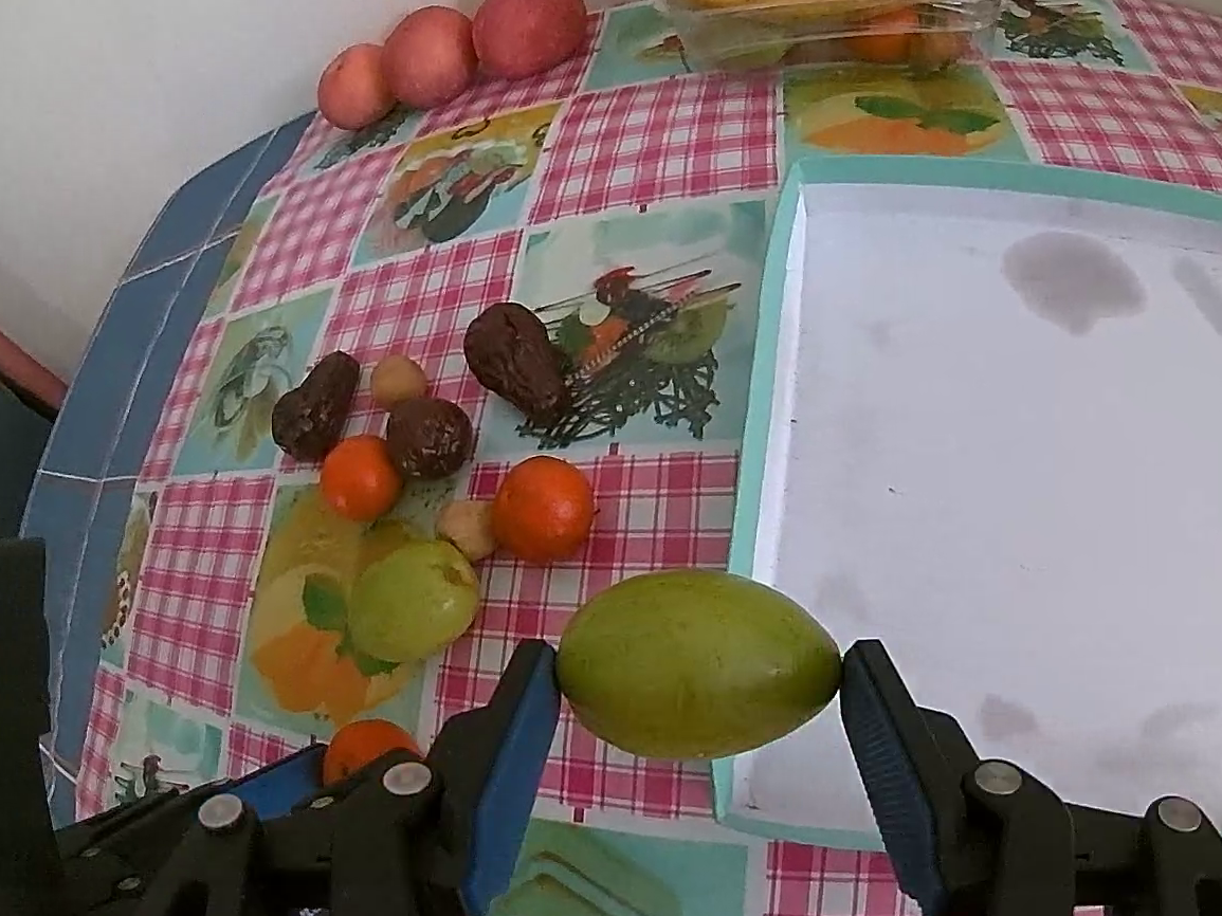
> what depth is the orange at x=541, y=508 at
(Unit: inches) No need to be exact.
8 inches
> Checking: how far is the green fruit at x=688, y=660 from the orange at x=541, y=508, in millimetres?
106 millimetres
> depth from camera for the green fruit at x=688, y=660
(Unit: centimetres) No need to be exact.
11 centimetres
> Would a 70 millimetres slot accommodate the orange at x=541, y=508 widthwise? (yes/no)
yes
